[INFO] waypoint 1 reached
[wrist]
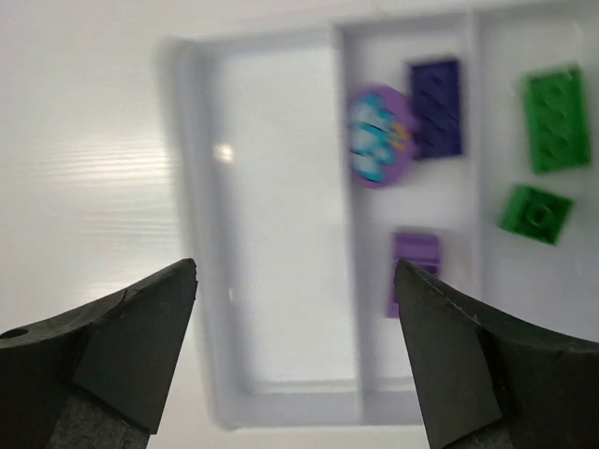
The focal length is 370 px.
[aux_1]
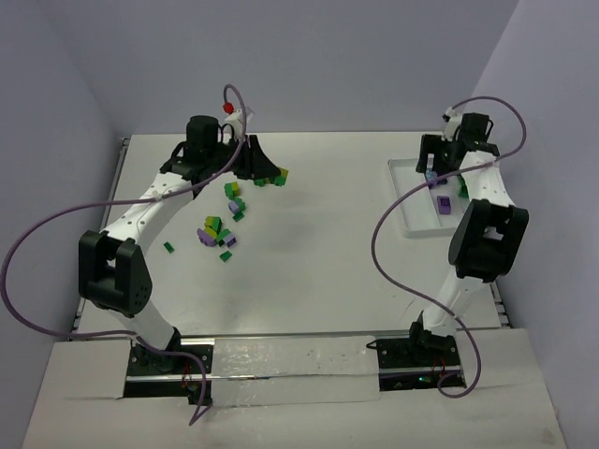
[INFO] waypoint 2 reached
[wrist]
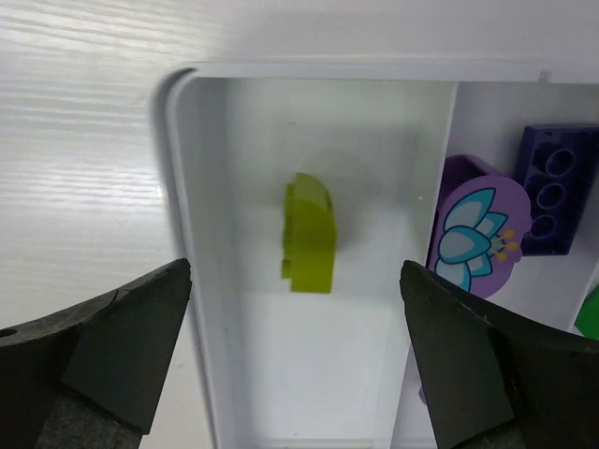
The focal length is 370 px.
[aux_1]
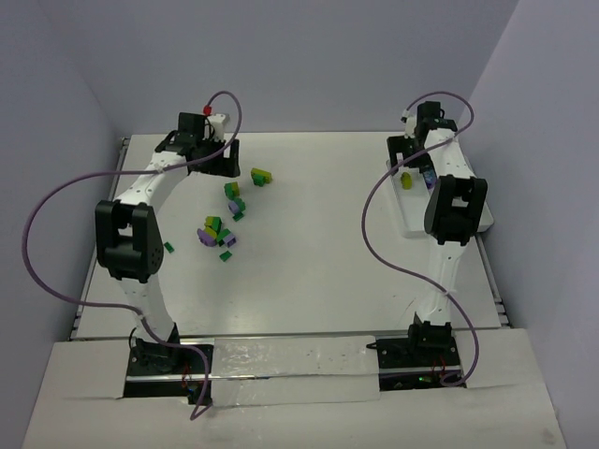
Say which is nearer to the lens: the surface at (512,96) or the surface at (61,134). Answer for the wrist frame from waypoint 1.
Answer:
the surface at (512,96)
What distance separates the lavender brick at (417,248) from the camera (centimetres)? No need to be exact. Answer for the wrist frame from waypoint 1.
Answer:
25 cm
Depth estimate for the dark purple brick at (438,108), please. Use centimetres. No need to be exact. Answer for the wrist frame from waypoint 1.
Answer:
24 cm
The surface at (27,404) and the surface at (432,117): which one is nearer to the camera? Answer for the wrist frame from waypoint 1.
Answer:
the surface at (27,404)
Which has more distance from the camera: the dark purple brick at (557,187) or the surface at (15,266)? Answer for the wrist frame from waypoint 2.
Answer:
the surface at (15,266)
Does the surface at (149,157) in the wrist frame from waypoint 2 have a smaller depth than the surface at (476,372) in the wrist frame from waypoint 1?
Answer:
nope
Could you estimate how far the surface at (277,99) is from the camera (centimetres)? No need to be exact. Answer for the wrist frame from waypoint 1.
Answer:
26 cm
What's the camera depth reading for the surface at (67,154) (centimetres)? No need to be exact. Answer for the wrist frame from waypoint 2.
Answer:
17 cm
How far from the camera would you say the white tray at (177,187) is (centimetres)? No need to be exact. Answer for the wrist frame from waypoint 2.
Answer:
18 cm
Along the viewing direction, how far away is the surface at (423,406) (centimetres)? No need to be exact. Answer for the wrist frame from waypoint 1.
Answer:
11 cm
